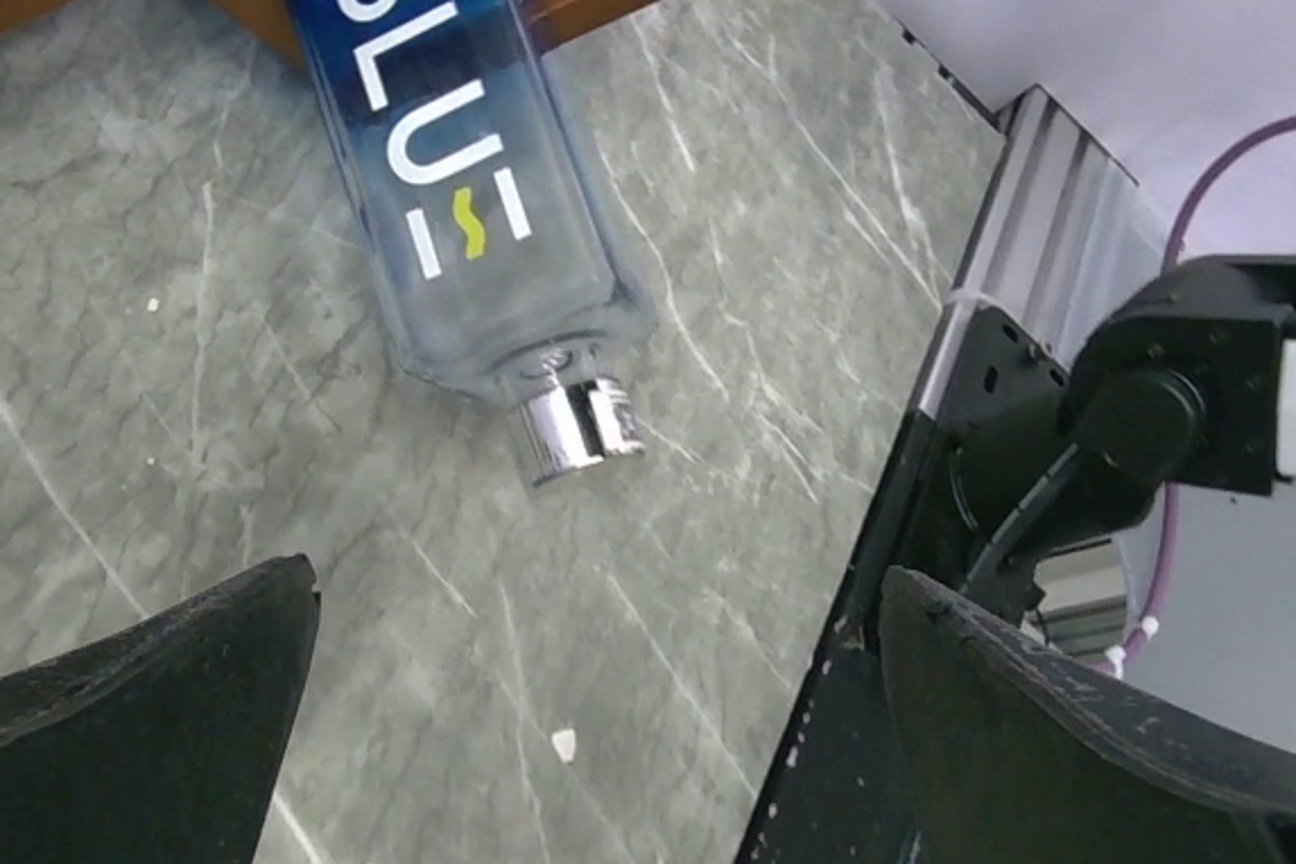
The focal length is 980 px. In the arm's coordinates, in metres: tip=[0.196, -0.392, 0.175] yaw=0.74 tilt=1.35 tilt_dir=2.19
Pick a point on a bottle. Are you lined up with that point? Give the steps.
Bottle: pixel (514, 308)
Spot straight below the gripper: (336, 735)
Error right in the image ~ 0.007 m
Error up in the image ~ 0.089 m
Image right, in the arm's axes = (cos(yaw), sin(yaw)) = (cos(0.74), sin(0.74)) = (0.738, 0.674)
Image up, in the arm's axes = (-sin(yaw), cos(yaw)) = (-0.674, 0.738)
Move = error right * image right + error up * image up = 0.007 * (0.738, 0.674) + 0.089 * (-0.674, 0.738) = (-0.055, 0.070) m
Target = tip + move = (0.196, -0.392) + (-0.055, 0.070) = (0.141, -0.322) m
Length of the move = sqrt((-0.055)**2 + 0.070**2) = 0.089 m
Lined up (within 0.02 m)? 0.089 >= 0.02, so no
